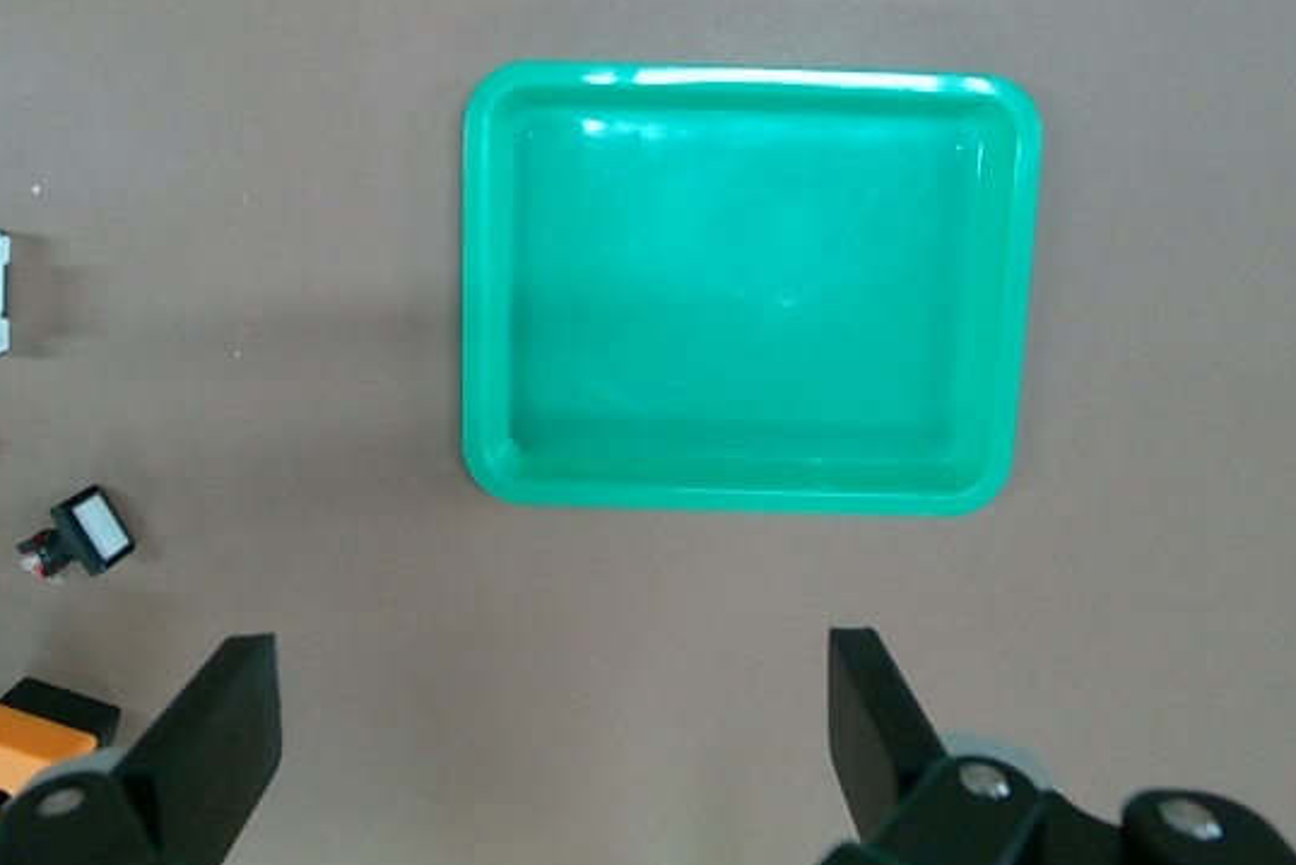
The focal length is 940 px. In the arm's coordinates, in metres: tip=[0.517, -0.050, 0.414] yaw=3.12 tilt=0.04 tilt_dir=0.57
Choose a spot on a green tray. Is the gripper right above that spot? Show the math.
Green tray: at (745, 280)
Where the gripper would land: (615, 310)
Error right in the picture ≈ 0.080 m
Error up in the picture ≈ 0.018 m
Picture right, in the arm's axes = (cos(yaw), sin(yaw)) = (cos(3.12), sin(3.12)) = (-1.000, 0.022)
Picture up, in the arm's axes = (-sin(yaw), cos(yaw)) = (-0.022, -1.000)
Move = error right × picture right + error up × picture up = 0.080 × (-1.000, 0.022) + 0.018 × (-0.022, -1.000) = (-0.080, -0.016) m
Target = tip + move = (0.517, -0.050) + (-0.080, -0.016) = (0.437, -0.066) m
Length of the move = √((-0.080)² + (-0.016)²) = 0.082 m
Lined up (within 0.02 m)? 0.082 ≥ 0.02, so no
